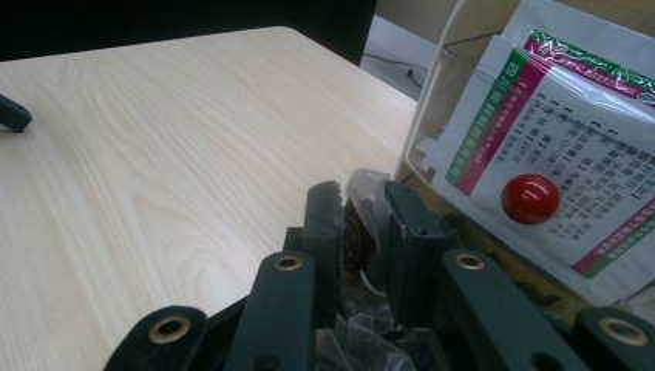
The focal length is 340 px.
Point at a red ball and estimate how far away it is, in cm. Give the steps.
Pixel: (530, 194)
Edges: (511, 180), (549, 218)
Size in pixels = sqrt((549 - 511)**2 + (218 - 180)**2) = 54 px
Actual size ~ 1.7 cm
Depth = focal length * actual size / size in pixels = 340 * 1.7 / 54 = 10.7 cm
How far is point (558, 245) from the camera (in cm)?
12.1
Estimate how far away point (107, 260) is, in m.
0.222
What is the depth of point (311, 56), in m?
0.500
